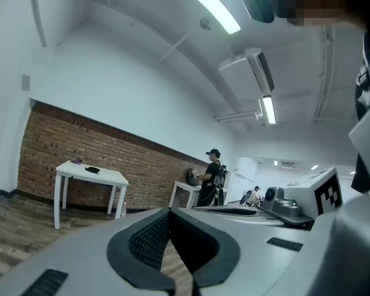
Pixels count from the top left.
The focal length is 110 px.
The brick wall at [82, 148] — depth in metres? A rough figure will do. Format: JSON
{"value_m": 1.2}
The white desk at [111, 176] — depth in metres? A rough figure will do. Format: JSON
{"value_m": 1.1}
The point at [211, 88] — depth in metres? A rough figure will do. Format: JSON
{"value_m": 2.6}
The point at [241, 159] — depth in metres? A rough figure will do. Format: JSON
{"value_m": 4.4}
